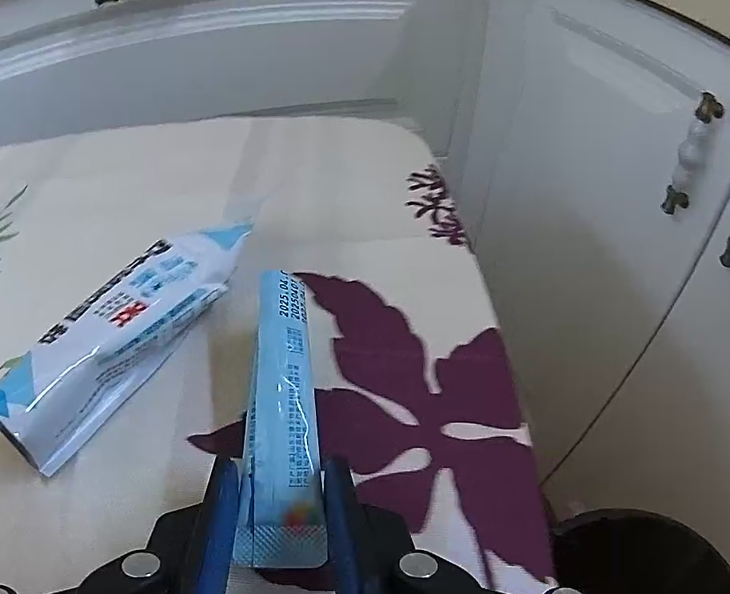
Prompt: what depth is the spot at pixel column 93, row 406 at
No need to be exact.
Response: Seen from the camera, the spot at pixel column 93, row 406 lies at a depth of 12 cm.

Prompt: Depth check: which is nearer the camera, the spot at pixel column 59, row 465 or the spot at pixel column 500, row 253?
Response: From the camera's viewpoint, the closer of the spot at pixel column 59, row 465 and the spot at pixel column 500, row 253 is the spot at pixel column 59, row 465.

Prompt: what depth is the spot at pixel column 382, row 188 at
No need to be exact.
Response: Along the camera's viewing axis, the spot at pixel column 382, row 188 is 25 cm out.

Prompt: Which is nearer in depth, the spot at pixel column 534, row 37 or the spot at pixel column 253, row 539?
Response: Out of the spot at pixel column 534, row 37 and the spot at pixel column 253, row 539, closest to the camera is the spot at pixel column 253, row 539.

Prompt: Compute the depth of the spot at pixel column 456, row 194 in camera coordinates. No need to be exact.
Response: The depth of the spot at pixel column 456, row 194 is 79 cm.

